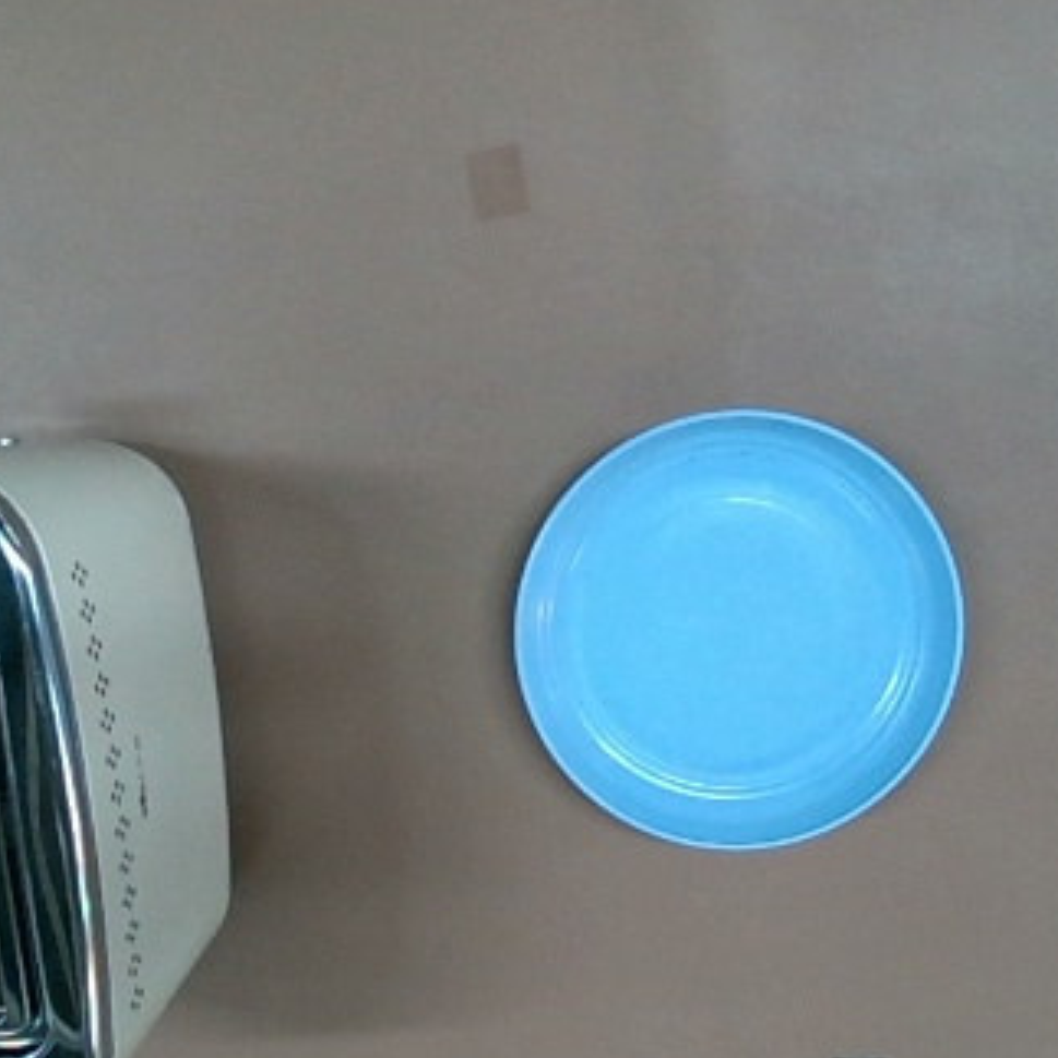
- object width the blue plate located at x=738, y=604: 19.9 centimeters
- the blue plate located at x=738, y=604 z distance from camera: 57.6 centimeters
